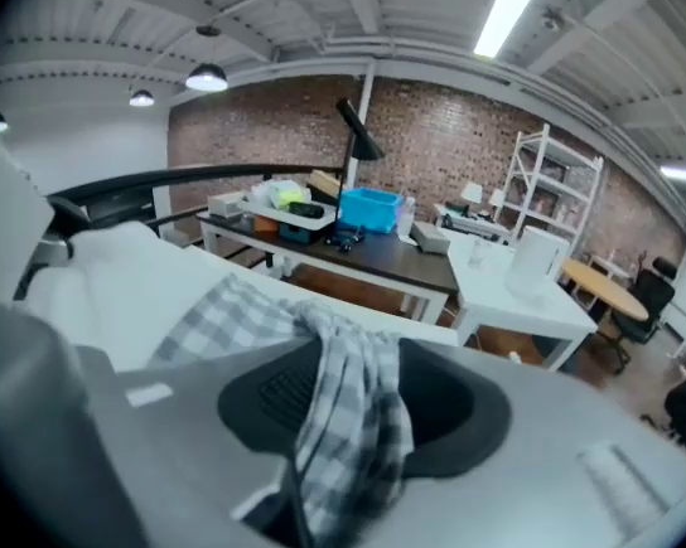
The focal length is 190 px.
In camera coordinates, the spot at (454, 81) has a depth of 1.43 meters.
Of the spot at (421, 285) and the spot at (406, 79), the more distant from the viewpoint is the spot at (406, 79).
Along the camera's viewing axis, the spot at (328, 111) is 2.22 meters out.
The spot at (402, 185) has a depth from the camera of 2.37 meters.
Depth comparison of the spot at (489, 331) and the spot at (199, 185): the farther is the spot at (199, 185).
In the real scene, the spot at (328, 111) and the spot at (421, 285) are separated by 2.97 meters, point to point.
